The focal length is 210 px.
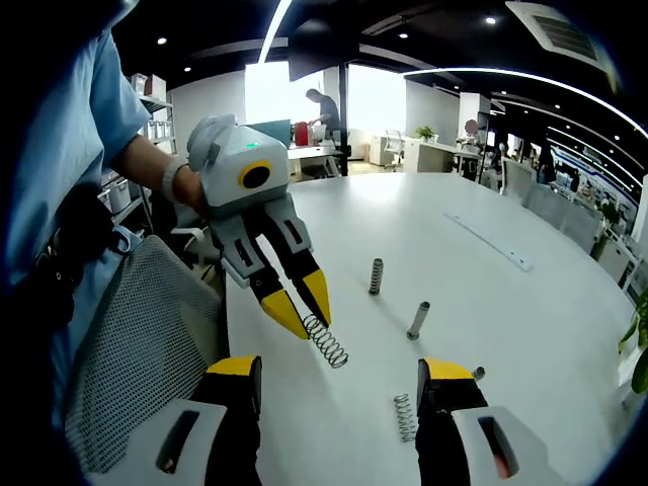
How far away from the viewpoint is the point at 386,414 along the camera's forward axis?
0.553 ft

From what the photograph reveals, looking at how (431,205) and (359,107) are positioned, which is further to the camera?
(359,107)

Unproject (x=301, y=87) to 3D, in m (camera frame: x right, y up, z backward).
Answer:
(-0.592, 3.173, -3.062)

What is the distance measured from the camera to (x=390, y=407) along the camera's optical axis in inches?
6.88

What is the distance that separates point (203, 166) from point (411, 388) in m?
0.289

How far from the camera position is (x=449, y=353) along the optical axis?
219 millimetres

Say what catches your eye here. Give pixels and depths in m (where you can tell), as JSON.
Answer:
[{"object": "bare pin", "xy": [417, 319], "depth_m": 0.228}, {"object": "mesh chair", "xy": [143, 334]}]

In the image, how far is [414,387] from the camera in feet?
0.626

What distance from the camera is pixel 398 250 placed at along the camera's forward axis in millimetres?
401

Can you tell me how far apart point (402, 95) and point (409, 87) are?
321mm

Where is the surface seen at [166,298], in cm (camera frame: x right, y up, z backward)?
(-21.2, -5.2, -21.1)

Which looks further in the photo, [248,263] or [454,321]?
[454,321]

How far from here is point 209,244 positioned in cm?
115.4

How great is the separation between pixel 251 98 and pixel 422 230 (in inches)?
166.92

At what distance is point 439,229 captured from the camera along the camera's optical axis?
18.65 inches

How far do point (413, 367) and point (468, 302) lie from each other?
0.498 feet

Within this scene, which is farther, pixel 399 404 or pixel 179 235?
pixel 179 235

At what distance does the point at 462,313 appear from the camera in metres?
0.268
